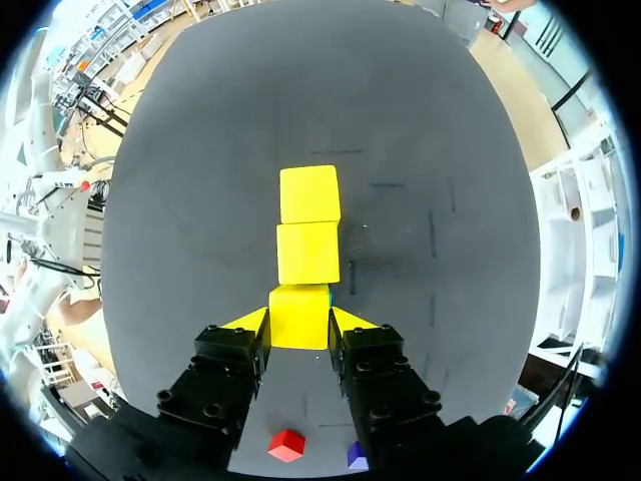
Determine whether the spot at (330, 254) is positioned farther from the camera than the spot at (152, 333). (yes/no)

No

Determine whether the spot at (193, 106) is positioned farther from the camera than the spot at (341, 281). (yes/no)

Yes

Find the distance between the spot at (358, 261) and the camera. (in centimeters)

Maybe 18.6 cm.

